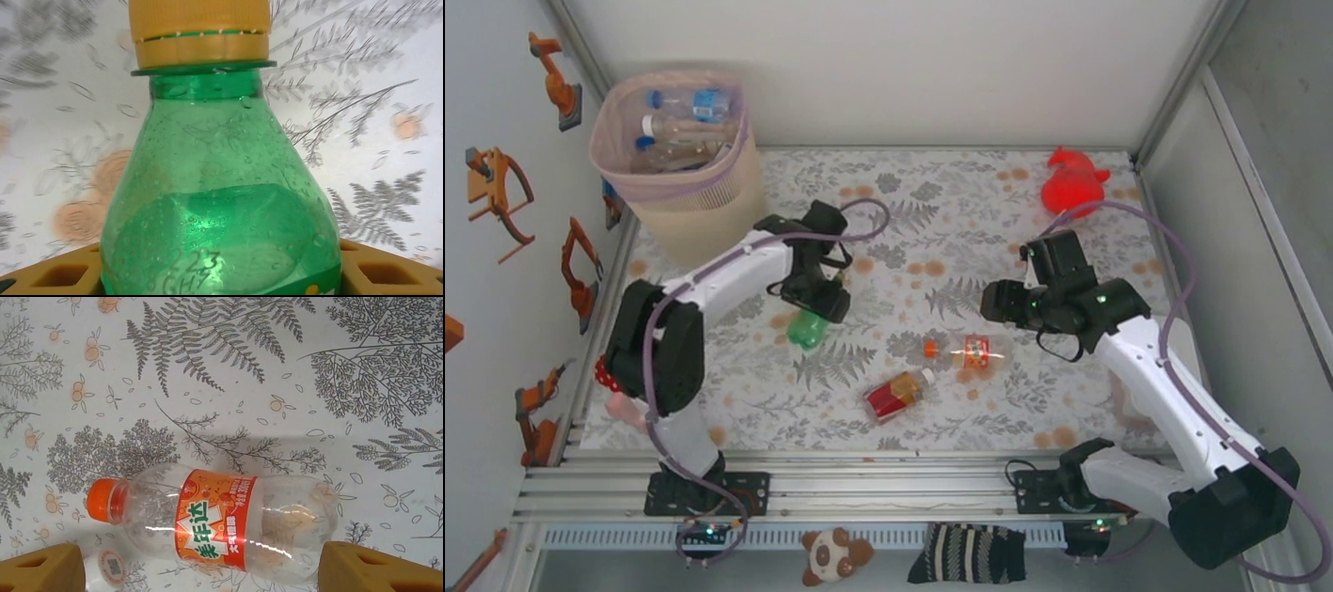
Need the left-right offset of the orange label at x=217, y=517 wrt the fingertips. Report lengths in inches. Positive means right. 0.4
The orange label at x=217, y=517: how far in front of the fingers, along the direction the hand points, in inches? 3.7
